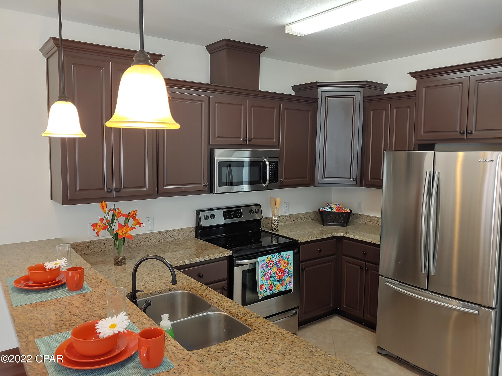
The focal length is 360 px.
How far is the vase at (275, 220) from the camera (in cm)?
382.8
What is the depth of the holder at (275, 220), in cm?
382.8
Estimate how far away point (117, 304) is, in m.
1.37
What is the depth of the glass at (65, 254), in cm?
205.9
